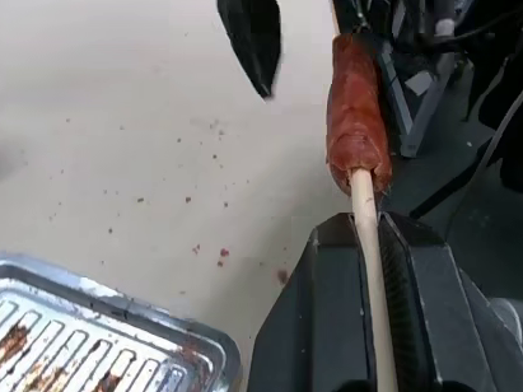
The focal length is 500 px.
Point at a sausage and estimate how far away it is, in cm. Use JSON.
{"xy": [355, 131], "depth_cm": 12.6}
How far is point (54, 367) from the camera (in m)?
0.222
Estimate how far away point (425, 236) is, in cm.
8.0
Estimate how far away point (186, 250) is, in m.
0.296
